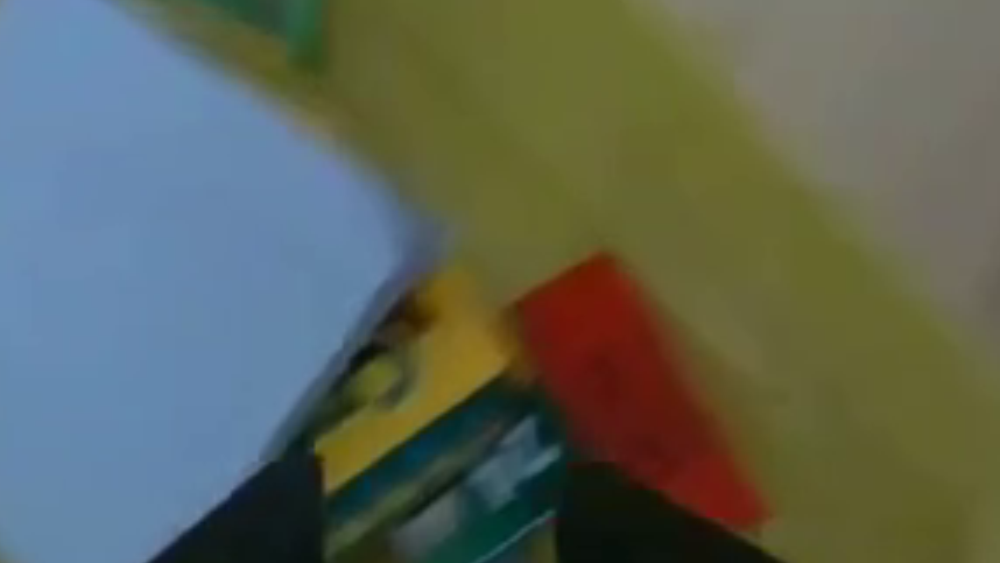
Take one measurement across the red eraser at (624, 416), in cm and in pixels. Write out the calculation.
Physical span ≈ 1.9 cm
Opposite edges: (582, 442), (685, 382)
Span in pixels = √((685 − 582)² + (442 − 382)²) = 119 px
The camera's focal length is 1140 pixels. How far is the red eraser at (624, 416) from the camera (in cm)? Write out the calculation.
Distance = focal length × physical span / span in pixels = 1140 × 1.9 / 119 = 18.2 cm
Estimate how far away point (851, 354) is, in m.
0.199
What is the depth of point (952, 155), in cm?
20.0
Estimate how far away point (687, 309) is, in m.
0.201
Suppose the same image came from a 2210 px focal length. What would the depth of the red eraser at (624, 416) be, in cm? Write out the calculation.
Distance = focal length × physical span / span in pixels = 2210 × 1.9 / 119 = 35.3 cm
